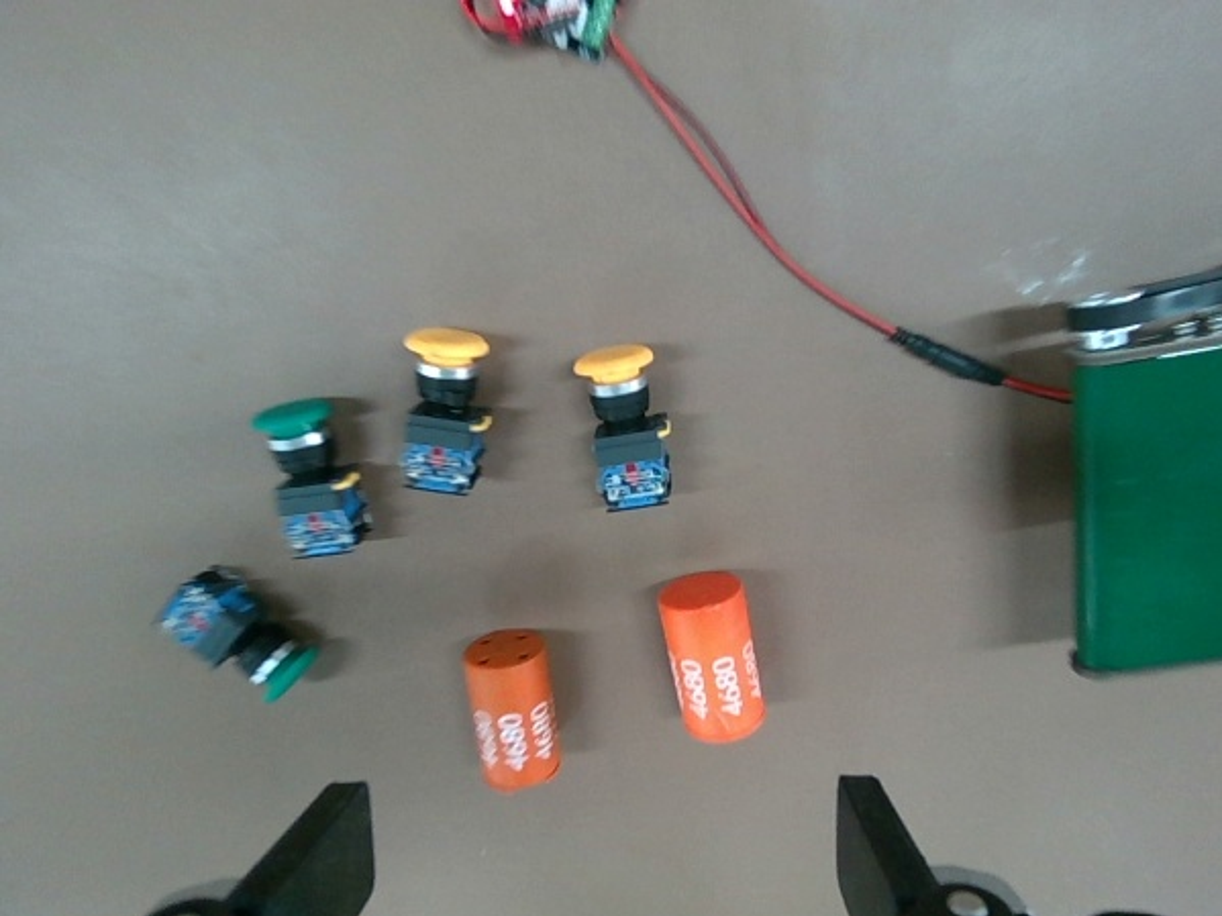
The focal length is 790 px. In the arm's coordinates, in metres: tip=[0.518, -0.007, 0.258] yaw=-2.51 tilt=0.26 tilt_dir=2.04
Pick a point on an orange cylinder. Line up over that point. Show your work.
Orange cylinder: at (504, 664)
Going straight down, the gripper lands at: (658, 459)
Offset right in the picture: about -0.083 m
Offset up in the picture: about -0.110 m
Picture right, in the arm's axes = (cos(yaw), sin(yaw)) = (cos(-2.51), sin(-2.51)) = (-0.807, -0.590)
Picture up, in the arm's axes = (-sin(yaw), cos(yaw)) = (0.590, -0.807)
Move = offset right * picture right + offset up * picture up = -0.083 * (-0.807, -0.590) + (-0.110) * (0.590, -0.807) = (0.002, 0.138) m
New position = tip + move = (0.518, -0.007) + (0.002, 0.138) = (0.520, 0.131) m
Distance to move = sqrt(0.002^2 + 0.138^2) = 0.138 m
Lined up before the move (within 0.02 m)? 0.138 >= 0.02, so no
